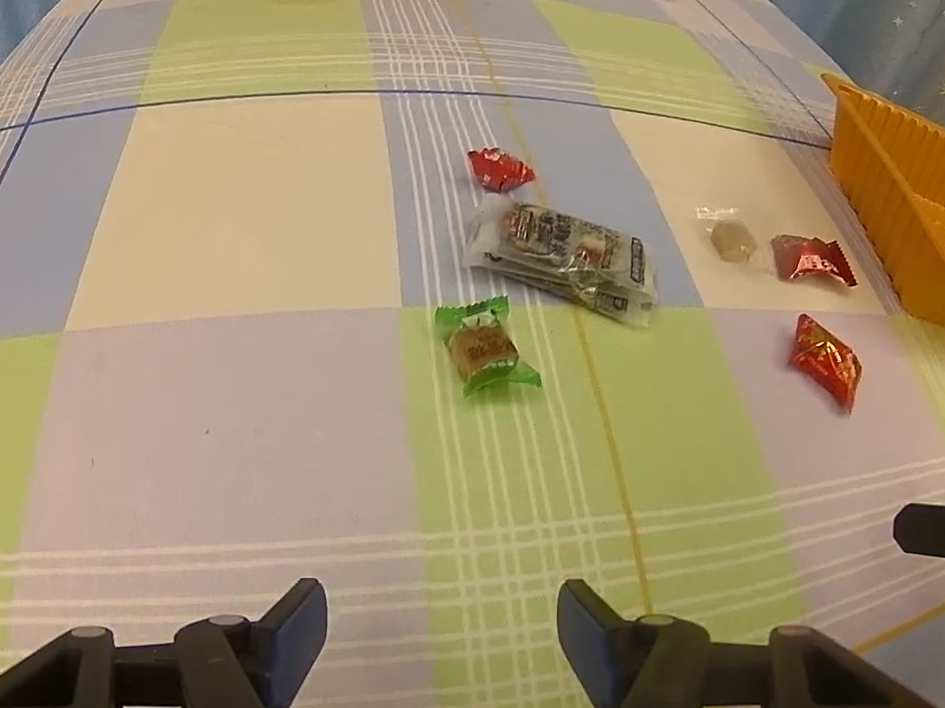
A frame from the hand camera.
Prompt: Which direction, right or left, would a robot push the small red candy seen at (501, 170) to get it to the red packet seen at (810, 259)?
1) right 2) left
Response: 1

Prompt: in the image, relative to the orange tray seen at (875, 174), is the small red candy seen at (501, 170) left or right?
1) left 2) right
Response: 1

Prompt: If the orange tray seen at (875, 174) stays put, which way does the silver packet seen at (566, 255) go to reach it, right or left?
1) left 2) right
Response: 2

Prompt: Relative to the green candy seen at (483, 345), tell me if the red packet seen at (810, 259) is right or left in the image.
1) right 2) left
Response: 1

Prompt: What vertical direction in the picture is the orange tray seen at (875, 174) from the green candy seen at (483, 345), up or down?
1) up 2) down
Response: 1

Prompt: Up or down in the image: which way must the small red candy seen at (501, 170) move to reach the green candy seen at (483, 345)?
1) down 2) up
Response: 1

